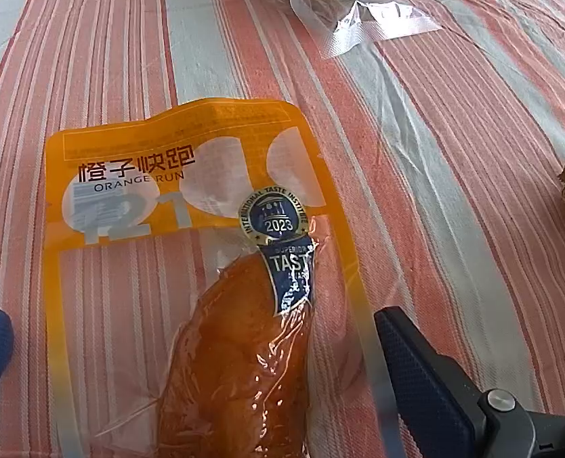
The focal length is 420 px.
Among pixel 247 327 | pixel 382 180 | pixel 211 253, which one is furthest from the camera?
pixel 382 180

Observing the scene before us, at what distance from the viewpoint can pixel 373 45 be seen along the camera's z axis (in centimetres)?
19.5

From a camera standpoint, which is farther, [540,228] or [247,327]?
[540,228]

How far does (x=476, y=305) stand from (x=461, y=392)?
0.056 meters

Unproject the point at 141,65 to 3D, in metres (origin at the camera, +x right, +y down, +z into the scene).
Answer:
(-0.057, -0.068, 0.156)

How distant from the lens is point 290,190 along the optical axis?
0.126m

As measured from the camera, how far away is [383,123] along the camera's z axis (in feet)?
0.537

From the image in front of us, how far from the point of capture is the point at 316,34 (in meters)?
0.180

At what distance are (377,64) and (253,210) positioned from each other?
0.371 feet

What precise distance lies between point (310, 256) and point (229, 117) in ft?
0.174

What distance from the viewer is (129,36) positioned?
0.166 metres

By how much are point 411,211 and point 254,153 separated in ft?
0.194

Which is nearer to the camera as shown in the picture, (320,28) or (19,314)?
(19,314)

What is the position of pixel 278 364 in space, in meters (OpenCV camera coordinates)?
(0.000, 0.032, 0.094)

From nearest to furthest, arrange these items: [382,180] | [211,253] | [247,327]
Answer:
[247,327] → [211,253] → [382,180]

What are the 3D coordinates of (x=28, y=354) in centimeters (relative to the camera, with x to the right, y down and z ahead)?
(-6.5, 3.5, 9.2)

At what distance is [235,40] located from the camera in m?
0.176

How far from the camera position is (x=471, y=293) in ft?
0.428

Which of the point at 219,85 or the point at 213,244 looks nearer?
the point at 213,244

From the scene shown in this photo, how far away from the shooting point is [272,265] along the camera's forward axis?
10.7cm

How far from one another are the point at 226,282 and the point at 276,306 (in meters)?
0.015

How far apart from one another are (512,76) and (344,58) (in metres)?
0.118

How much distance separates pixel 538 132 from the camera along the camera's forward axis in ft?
0.619
